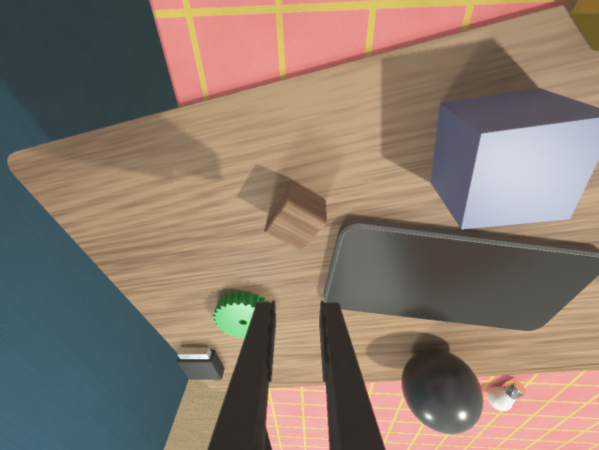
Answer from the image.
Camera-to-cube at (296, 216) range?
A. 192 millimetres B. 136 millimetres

B

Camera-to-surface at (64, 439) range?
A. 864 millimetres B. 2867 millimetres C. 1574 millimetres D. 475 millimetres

D

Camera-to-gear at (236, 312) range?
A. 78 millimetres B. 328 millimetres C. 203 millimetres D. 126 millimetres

C

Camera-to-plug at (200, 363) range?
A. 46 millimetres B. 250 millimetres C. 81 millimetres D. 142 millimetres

B

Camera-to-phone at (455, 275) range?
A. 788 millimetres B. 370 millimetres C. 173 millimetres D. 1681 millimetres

C

